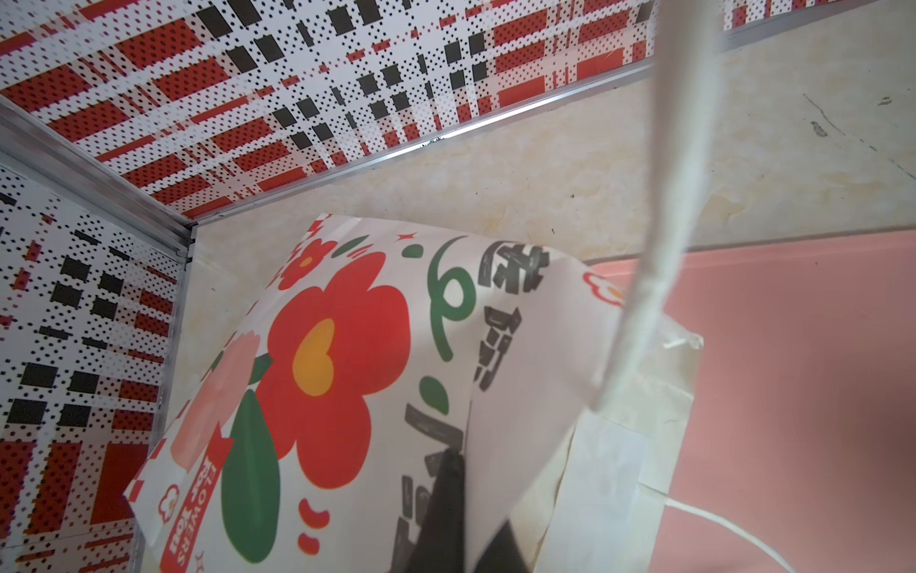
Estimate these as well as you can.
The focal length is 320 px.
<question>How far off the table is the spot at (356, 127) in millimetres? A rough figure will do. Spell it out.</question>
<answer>Twenty-one millimetres.</answer>
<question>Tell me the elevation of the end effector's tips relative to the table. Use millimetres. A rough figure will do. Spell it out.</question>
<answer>One hundred eighty-nine millimetres.</answer>
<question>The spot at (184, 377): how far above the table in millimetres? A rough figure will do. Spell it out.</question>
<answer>Zero millimetres.</answer>
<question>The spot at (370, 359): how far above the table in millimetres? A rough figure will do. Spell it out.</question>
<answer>One hundred sixty-four millimetres.</answer>
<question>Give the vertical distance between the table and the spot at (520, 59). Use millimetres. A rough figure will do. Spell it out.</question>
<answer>Twenty-eight millimetres.</answer>
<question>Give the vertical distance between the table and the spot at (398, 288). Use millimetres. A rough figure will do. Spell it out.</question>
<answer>One hundred sixty-six millimetres.</answer>
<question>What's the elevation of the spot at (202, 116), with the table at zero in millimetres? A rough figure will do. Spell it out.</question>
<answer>Ninety-eight millimetres.</answer>
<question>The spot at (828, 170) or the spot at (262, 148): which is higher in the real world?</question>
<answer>The spot at (262, 148).</answer>
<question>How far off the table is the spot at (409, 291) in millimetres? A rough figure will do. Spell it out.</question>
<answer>One hundred sixty-eight millimetres.</answer>
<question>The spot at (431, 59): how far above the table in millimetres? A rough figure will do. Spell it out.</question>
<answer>Sixty-seven millimetres.</answer>
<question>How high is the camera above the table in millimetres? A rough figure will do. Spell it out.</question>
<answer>Two hundred ninety-five millimetres.</answer>
